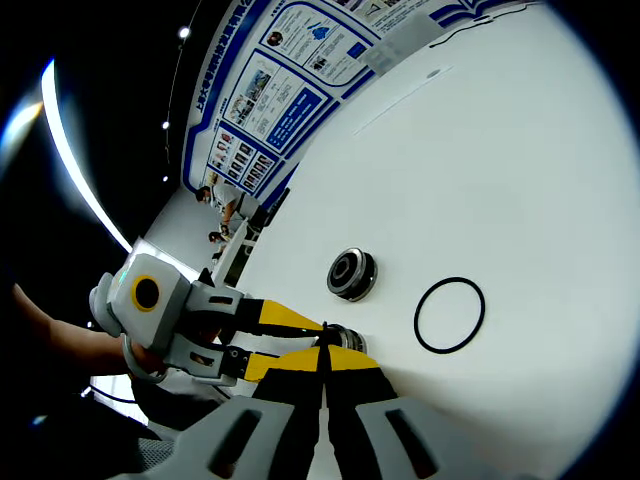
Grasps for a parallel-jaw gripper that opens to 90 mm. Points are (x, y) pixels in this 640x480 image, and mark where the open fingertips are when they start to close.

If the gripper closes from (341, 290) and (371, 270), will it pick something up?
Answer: No

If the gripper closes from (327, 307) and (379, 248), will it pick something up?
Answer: No

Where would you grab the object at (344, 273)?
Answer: [[327, 299], [389, 257]]

